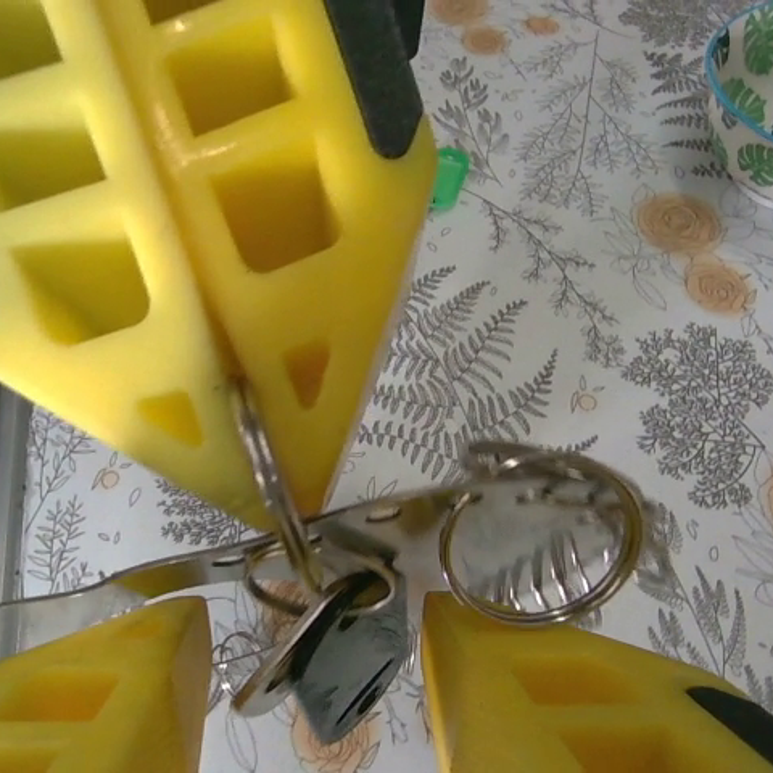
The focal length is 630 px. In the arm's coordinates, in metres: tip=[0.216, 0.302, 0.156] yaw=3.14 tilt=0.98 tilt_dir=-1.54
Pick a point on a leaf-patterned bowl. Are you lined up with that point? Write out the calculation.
Leaf-patterned bowl: at (764, 57)
Where the gripper would land if lowered straight down: (317, 625)
Gap right in the picture ≈ 0.224 m
Gap up in the picture ≈ 0.278 m
Picture right, in the arm's axes = (cos(yaw), sin(yaw)) = (cos(3.14), sin(3.14)) = (-1.000, 0.002)
Picture up, in the arm's axes = (-sin(yaw), cos(yaw)) = (-0.002, -1.000)
Move = gap right * picture right + gap up * picture up = 0.224 * (-1.000, 0.002) + 0.278 * (-0.002, -1.000) = (-0.225, -0.278) m
New position = tip + move = (0.216, 0.302) + (-0.225, -0.278) = (-0.009, 0.024) m
Length of the move = sqrt((-0.225)^2 + (-0.278)^2) = 0.358 m
Lined up (within 0.02 m)? 0.358 >= 0.02, so no
